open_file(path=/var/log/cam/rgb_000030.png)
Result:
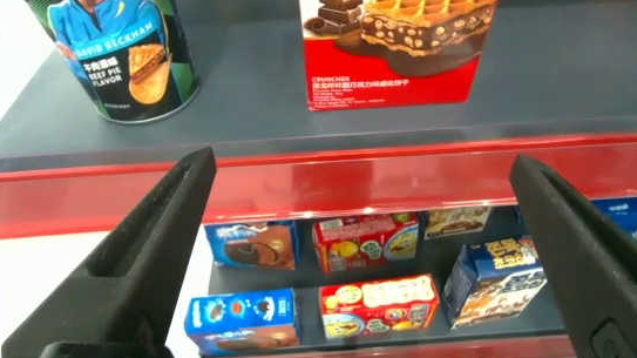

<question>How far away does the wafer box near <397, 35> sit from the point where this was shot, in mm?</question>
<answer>196</answer>
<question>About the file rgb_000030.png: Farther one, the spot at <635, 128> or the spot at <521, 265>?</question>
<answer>spot at <521, 265></answer>
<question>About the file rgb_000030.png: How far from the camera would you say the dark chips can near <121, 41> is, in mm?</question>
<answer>205</answer>
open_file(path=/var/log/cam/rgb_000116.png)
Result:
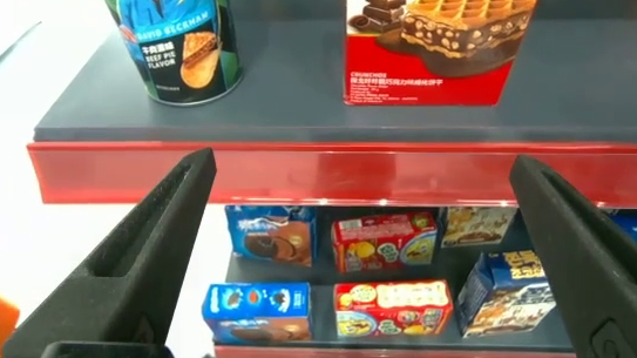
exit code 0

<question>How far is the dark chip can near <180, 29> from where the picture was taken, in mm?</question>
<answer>223</answer>
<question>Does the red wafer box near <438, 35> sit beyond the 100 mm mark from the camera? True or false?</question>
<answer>true</answer>
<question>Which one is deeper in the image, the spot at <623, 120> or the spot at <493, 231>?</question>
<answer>spot at <493, 231></answer>
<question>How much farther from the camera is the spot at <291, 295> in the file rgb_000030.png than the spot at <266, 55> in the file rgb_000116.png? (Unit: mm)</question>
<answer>200</answer>
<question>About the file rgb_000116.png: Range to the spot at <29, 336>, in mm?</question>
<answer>67</answer>
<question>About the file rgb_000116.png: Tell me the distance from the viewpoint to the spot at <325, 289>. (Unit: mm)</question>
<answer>579</answer>
